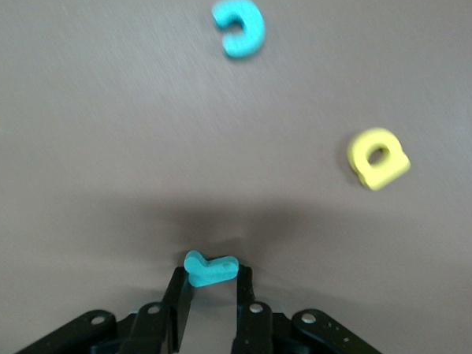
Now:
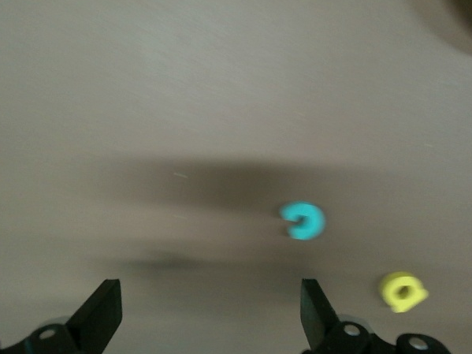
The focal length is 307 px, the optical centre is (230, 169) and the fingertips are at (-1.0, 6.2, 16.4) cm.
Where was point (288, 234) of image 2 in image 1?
[224, 49]
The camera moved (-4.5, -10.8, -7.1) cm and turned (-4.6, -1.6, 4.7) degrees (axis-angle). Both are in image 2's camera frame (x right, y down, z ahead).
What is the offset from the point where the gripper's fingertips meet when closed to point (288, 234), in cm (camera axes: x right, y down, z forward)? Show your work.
In image 1: (224, 49)
Lens distortion: small
Without the rotation = (224, 49) rotated by (4.6, 1.6, -4.7) degrees = (221, 20)
Shift in y = 20 - 234 = -214 px
Pixels from centre = 20 - 169 = -149 px
Depth = (focal length * move down - pixels from centre * move ahead) / shift = (307 * (-10.8) - (-149) * (-7.1)) / (-214) = (-3315.6 - 1057.9) / (-214) = -4373.5 / (-214) = 20.4 cm
Right of the camera = (x - centre x) * depth / focal length = (288 - 230) * 20.4 / 307 = 3.9 cm
Down from the camera = (y - centre y) * depth / focal length = (234 - 169) * 20.4 / 307 = 4.3 cm
From the fingertips = (right, down, depth) - fingertips = (3.9, 4.3, 20.4) - (-1.0, 6.2, 16.4) = (4.9, -1.9, 4.0) cm
Between the fingers? no
